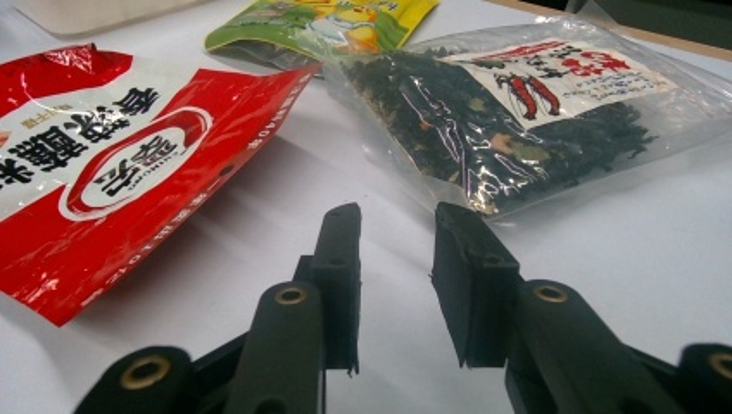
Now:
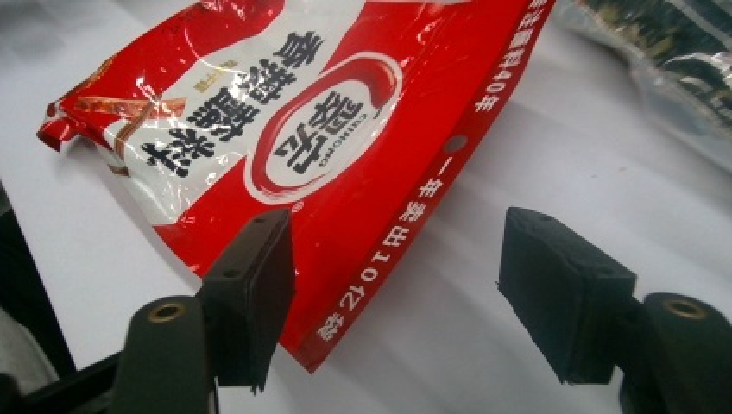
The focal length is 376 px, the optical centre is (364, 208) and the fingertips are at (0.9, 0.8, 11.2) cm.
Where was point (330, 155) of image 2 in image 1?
[138, 182]
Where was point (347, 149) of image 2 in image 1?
[153, 177]
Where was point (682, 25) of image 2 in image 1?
[402, 103]
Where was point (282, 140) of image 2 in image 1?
[103, 171]
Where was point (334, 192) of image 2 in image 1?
[133, 208]
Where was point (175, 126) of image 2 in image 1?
out of view
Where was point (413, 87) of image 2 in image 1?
[215, 133]
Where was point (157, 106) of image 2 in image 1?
out of view
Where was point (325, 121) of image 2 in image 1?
[144, 157]
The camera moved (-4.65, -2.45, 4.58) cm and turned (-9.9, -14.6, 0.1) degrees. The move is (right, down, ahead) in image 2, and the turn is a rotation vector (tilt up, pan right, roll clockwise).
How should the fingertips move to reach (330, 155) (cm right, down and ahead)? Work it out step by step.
In image 1: (138, 182)
Lens distortion: small
Without the rotation = (138, 182) rotated by (9.9, 14.6, -0.1) degrees = (249, 122)
Parallax in x = 249 - 330 = -81 px
Pixels from centre = 249 - 364 = -115 px
Depth = (focal length * move right - pixels from centre * move ahead) / parallax = (376 * (-4.65) - (-115) * 4.58) / (-81) = (-1748.4 - (-526.7)) / (-81) = -1221.7 / (-81) = 15.1 cm
Right of the camera = (x - centre x) * depth / focal length = (330 - 364) * 15.1 / 376 = -1.4 cm
Down from the camera = (y - centre y) * depth / focal length = (155 - 208) * 15.1 / 376 = -2.1 cm
Offset = (right, down, depth) - fingertips = (-1.4, -2.1, 15.1) - (0.9, 0.8, 11.2) = (-2.3, -2.9, 3.9) cm
Would closing now pinch that exact spot? no
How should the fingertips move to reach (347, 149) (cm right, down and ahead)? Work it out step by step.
In image 1: (153, 177)
Lens distortion: small
Without the rotation = (153, 177) rotated by (9.9, 14.6, -0.1) degrees = (261, 116)
Parallax in x = 261 - 347 = -86 px
Pixels from centre = 261 - 364 = -103 px
Depth = (focal length * move right - pixels from centre * move ahead) / parallax = (376 * (-4.65) - (-103) * 4.58) / (-86) = (-1748.4 - (-471.74)) / (-86) = -1276.66 / (-86) = 14.8 cm
Right of the camera = (x - centre x) * depth / focal length = (347 - 364) * 14.8 / 376 = -0.7 cm
Down from the camera = (y - centre y) * depth / focal length = (149 - 208) * 14.8 / 376 = -2.3 cm
Offset = (right, down, depth) - fingertips = (-0.7, -2.3, 14.8) - (0.9, 0.8, 11.2) = (-1.6, -3.1, 3.6) cm
Would closing now pinch that exact spot? no
